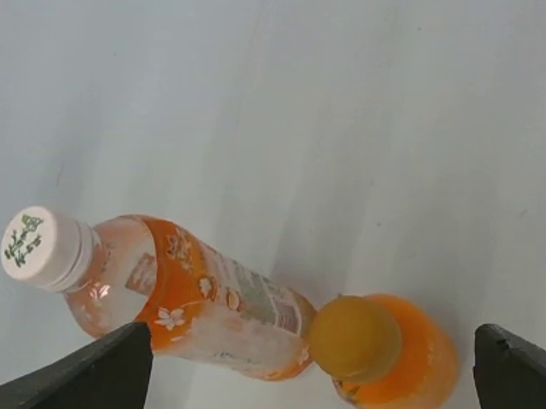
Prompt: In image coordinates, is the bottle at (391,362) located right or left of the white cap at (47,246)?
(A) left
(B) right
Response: (B)

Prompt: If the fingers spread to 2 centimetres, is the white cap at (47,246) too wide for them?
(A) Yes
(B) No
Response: (A)

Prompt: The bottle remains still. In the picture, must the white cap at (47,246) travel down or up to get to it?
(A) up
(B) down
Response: (B)

